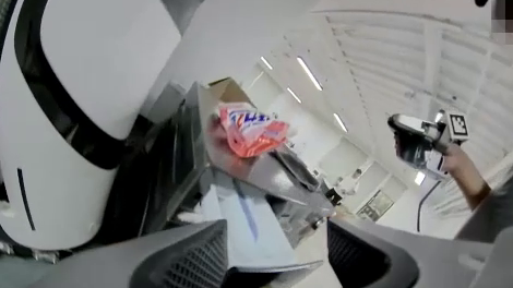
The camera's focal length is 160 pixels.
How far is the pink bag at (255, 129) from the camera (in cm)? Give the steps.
Actual size: about 15.4 cm
Opposite edges: (225, 129), (287, 129)
Apparent size = 287 - 225 = 62 px
Distance from the camera = focal length * actual size / apparent size = 160 * 15.4 / 62 = 39.7 cm
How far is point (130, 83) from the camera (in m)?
0.253
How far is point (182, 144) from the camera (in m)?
0.337
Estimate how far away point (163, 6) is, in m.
0.201
